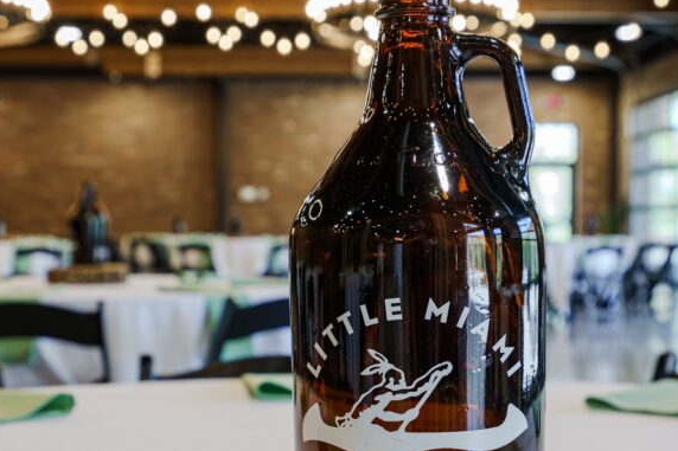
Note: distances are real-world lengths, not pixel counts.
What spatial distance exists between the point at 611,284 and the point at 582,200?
6008mm

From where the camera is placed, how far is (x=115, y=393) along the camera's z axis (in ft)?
4.57

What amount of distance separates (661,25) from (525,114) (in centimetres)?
1396

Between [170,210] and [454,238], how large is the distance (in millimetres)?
16142

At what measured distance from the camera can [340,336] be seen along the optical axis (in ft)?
1.81

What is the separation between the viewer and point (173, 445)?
3.42 feet

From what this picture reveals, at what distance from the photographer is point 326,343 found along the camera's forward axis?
0.56 meters

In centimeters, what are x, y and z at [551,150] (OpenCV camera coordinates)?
(341, -119, 1664)

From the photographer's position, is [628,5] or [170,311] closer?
[170,311]

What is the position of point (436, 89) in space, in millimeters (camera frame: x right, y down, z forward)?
(57, -79, 604)

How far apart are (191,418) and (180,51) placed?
14.7 meters

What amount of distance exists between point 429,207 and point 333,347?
0.09 meters

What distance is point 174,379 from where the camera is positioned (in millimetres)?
1674

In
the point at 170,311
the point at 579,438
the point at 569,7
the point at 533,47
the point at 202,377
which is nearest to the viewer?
the point at 579,438

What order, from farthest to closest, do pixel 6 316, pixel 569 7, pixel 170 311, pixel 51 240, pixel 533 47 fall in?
pixel 533 47 > pixel 569 7 > pixel 51 240 > pixel 170 311 > pixel 6 316

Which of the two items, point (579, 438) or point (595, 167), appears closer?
point (579, 438)

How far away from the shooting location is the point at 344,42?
865 cm

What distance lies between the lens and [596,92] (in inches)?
653

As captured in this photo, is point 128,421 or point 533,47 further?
point 533,47

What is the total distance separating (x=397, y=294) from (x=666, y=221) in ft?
49.8

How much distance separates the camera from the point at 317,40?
49.9 feet

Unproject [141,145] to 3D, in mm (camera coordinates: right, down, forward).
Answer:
(-3186, -1298, 16365)

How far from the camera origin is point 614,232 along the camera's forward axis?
52.0 feet
